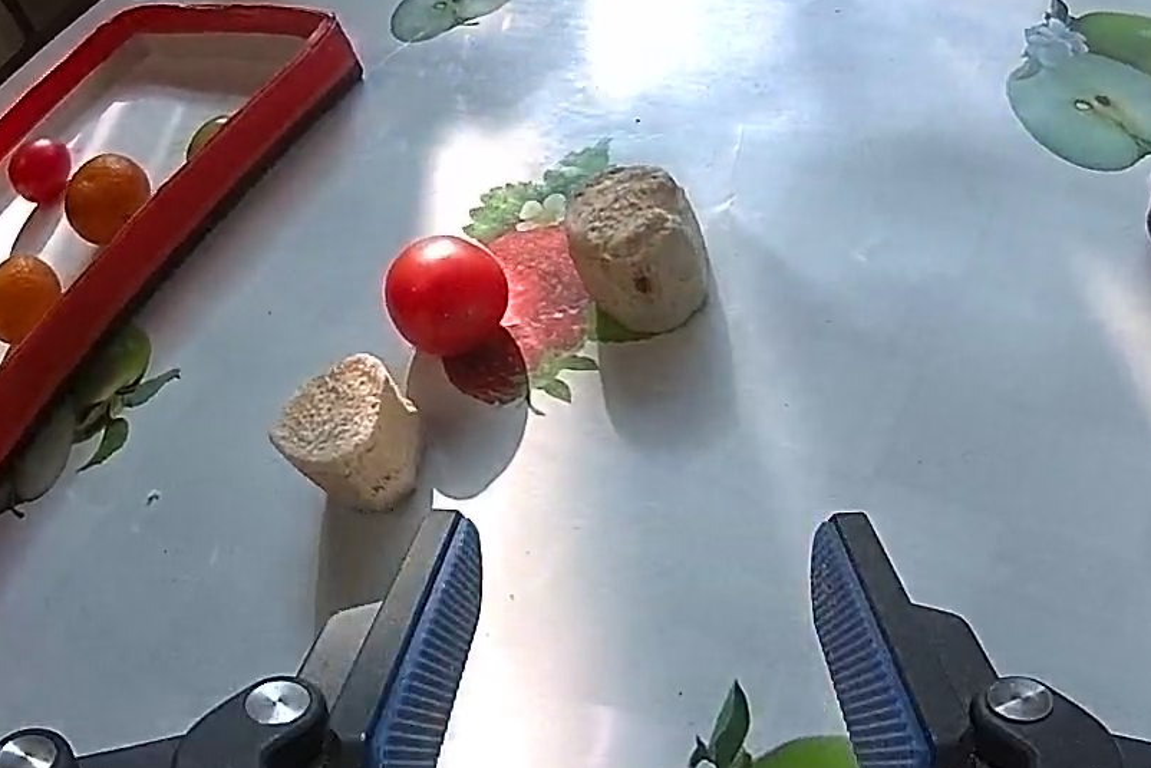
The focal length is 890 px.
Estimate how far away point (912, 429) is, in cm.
18.9
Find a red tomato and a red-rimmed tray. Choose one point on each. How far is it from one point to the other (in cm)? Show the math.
Red tomato: pixel (445, 284), depth ≈ 21.7 cm
Red-rimmed tray: pixel (158, 71), depth ≈ 40.7 cm
Difference in the image plane ≈ 23.8 cm
Depth difference = 40.7 - 21.7 = 19.0 cm
Straight-line distance = √(difference in the image plane² + depth difference²) = √(23.8² + 19.0²) = 30.5 cm
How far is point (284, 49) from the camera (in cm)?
35.8
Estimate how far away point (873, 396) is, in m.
0.197
